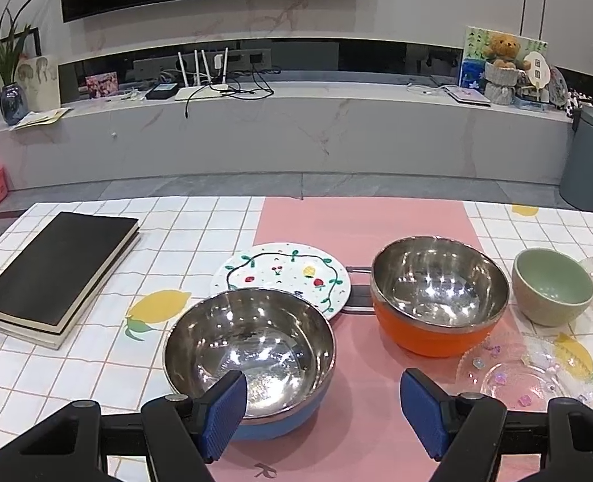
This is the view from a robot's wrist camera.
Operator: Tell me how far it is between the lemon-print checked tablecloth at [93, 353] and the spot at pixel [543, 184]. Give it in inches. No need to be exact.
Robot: 71 inches.
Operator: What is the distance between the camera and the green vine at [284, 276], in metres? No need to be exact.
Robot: 0.47 metres.
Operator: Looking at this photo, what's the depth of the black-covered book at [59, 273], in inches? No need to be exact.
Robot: 18 inches.
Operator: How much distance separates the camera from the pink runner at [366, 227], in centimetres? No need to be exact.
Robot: 56 centimetres.
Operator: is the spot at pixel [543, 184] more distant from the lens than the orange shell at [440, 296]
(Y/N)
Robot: Y.
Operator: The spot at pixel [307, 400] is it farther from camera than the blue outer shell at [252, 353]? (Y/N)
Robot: N.
